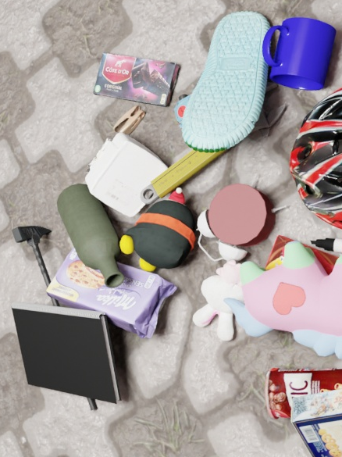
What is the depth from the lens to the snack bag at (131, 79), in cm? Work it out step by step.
Edge pixels: (98, 71), (175, 84)
Real span across the line of sight ≈ 13.4 cm
Span in the image = √((175 - 98)² + (84 - 71)²) = 78 px
Focal length ≈ 720 px
Depth = focal length · real span / span in the image = 720 · 13.4 / 78 = 123.7 cm
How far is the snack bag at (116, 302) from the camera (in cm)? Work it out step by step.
Edge pixels: (58, 269), (160, 310)
Real span across the line of sight ≈ 17.7 cm
Span in the image = √((160 - 58)² + (310 - 269)²) = 110 px
Depth = focal length · real span / span in the image = 720 · 17.7 / 110 = 115.9 cm
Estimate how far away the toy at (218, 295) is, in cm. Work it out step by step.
Edge pixels: (238, 263), (221, 340)
Real span across the line of sight ≈ 12.0 cm
Span in the image = √((238 - 221)² + (340 - 263)²) = 79 px
Depth = focal length · real span / span in the image = 720 · 12.0 / 79 = 109.4 cm
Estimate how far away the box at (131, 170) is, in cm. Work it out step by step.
Edge pixels: (92, 160), (151, 200)
Real span across the line of sight ≈ 11.8 cm
Span in the image = √((151 - 92)² + (200 - 160)²) = 71 px
Depth = focal length · real span / span in the image = 720 · 11.8 / 71 = 119.7 cm
